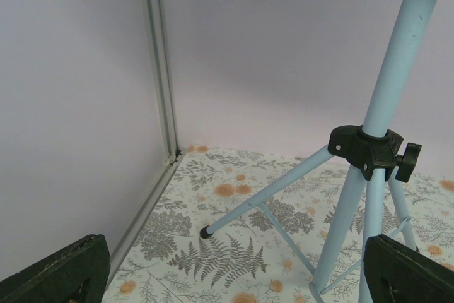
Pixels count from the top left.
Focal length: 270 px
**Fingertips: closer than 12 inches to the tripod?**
yes

